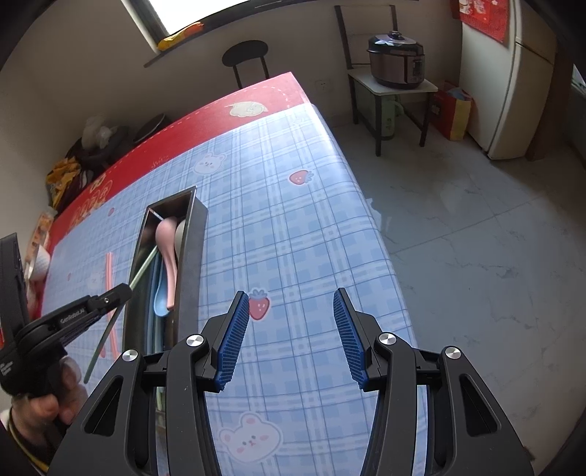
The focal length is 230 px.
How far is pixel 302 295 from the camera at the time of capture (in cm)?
20.6

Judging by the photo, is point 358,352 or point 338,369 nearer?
point 358,352

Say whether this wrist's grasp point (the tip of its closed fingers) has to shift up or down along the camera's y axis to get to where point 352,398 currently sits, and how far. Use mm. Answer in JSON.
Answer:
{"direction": "down", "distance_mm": 93}

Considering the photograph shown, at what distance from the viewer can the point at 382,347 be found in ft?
0.235

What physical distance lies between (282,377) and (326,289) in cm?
9.0

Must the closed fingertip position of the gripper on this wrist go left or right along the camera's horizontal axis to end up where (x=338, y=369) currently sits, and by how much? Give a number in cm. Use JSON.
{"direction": "right", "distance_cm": 4.1}

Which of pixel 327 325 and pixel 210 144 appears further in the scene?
pixel 210 144

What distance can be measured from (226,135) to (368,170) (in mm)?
964

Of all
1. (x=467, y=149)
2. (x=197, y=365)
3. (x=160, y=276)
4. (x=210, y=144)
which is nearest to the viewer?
(x=197, y=365)

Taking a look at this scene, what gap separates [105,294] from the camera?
163 millimetres

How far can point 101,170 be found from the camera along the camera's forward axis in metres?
0.933

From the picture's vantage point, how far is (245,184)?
0.969 feet

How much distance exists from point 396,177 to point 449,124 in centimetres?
60.9

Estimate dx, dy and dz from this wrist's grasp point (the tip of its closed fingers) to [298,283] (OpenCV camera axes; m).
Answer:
(0.008, 0.001, 0.083)

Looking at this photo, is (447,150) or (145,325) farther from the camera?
(447,150)

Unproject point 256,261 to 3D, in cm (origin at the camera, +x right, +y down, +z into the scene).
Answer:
(-3.4, 1.9, 23.6)

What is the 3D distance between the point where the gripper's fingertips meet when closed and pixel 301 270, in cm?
9.0

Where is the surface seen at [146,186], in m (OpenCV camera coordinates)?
(-0.293, -0.116, 0.389)

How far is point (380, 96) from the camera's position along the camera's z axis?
2.722 feet

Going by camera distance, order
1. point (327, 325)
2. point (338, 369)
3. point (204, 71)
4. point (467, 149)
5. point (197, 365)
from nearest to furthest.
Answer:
point (197, 365), point (338, 369), point (327, 325), point (204, 71), point (467, 149)

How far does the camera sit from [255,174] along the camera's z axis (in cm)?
29.8

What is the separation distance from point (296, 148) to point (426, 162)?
1139 millimetres

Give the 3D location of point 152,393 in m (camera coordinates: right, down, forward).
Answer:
(-0.052, 0.057, 0.061)

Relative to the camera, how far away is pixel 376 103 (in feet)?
2.902

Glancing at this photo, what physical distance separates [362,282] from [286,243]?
8.8 cm

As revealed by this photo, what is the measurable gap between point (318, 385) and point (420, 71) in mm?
1194

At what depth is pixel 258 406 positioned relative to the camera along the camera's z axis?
0.548 ft
